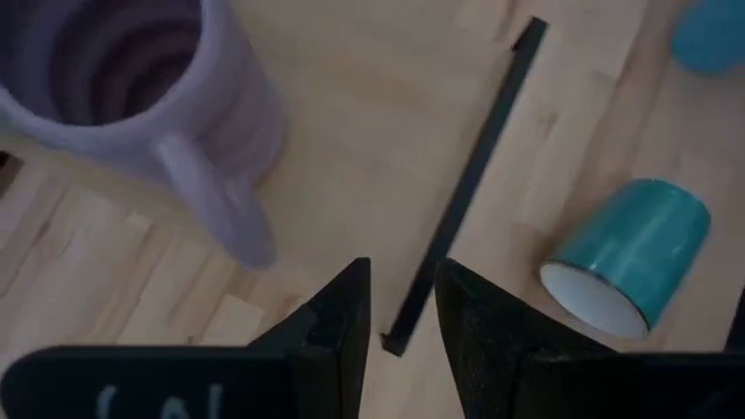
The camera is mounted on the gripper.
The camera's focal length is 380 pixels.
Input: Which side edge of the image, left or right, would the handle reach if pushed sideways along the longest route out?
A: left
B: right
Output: B
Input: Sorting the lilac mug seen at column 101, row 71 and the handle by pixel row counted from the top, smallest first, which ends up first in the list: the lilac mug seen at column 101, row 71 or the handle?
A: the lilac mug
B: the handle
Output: A
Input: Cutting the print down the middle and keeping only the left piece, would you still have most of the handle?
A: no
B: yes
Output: B
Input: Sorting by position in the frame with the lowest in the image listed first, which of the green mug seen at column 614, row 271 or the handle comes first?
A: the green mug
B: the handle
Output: A
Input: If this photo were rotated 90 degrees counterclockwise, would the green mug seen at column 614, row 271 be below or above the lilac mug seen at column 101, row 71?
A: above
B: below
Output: A
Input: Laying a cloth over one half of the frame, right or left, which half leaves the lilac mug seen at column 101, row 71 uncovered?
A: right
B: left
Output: A
